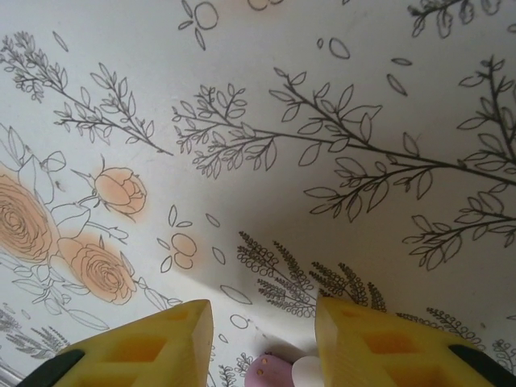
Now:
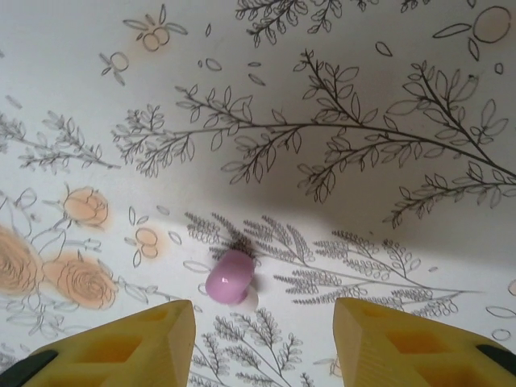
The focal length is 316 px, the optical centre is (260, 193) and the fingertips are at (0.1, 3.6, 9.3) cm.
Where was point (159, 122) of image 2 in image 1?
[238, 111]
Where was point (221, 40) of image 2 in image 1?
[363, 15]
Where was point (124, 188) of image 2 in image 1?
[171, 181]
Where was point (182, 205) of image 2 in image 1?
[239, 222]
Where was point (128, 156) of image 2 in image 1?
[186, 144]
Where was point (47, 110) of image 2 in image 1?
[98, 61]
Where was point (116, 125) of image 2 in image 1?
[180, 101]
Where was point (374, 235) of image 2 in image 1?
[486, 329]
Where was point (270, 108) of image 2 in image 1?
[402, 130]
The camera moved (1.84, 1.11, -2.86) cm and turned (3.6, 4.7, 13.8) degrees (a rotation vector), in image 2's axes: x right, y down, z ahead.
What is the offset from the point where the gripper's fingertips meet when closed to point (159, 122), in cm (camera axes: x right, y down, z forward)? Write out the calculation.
Same point in image 1: (238, 111)
Lens distortion: small
With the camera's turn undone = (238, 111) rotated by (-3.6, -4.7, -13.8) degrees = (196, 142)
Disparity in x = 196 − 159 = 37 px
Pixels from centre = 196 − 260 = -64 px
Depth = (focal length × move right − pixels from centre × move ahead) / disparity = (316 × 1.84 − (-64) × (-2.86)) / 37 = (581.44 − 183.04) / 37 = 398.4 / 37 = 10.8 cm
Right of the camera = (x − centre x) × depth / focal length = (159 − 260) × 10.8 / 316 = -3.5 cm
Down from the camera = (y − centre y) × depth / focal length = (122 − 193) × 10.8 / 316 = -2.4 cm
Offset = (right, down, depth) − fingertips = (-3.5, -2.4, 10.8) − (0.1, 3.6, 9.3) = (-3.6, -6.0, 1.5) cm
Would the fingertips close on that exact spot? no
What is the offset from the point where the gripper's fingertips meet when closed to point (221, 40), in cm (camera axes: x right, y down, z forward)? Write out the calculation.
Same point in image 1: (363, 15)
Lens distortion: small
With the camera's turn undone = (363, 15) rotated by (-3.6, -4.7, -13.8) degrees = (292, 28)
Disparity in x = 292 − 221 = 71 px
Pixels from centre = 292 − 260 = 32 px
Depth = (focal length × move right − pixels from centre × move ahead) / disparity = (316 × 1.84 − 32 × (-2.86)) / 71 = (581.44 − (-91.52)) / 71 = 672.96 / 71 = 9.5 cm
Right of the camera = (x − centre x) × depth / focal length = (221 − 260) × 9.5 / 316 = -1.2 cm
Down from the camera = (y − centre y) × depth / focal length = (40 − 193) × 9.5 / 316 = -4.6 cm
Offset = (right, down, depth) − fingertips = (-1.2, -4.6, 9.5) − (0.1, 3.6, 9.3) = (-1.3, -8.2, 0.2) cm
Would the fingertips close on that exact spot? no
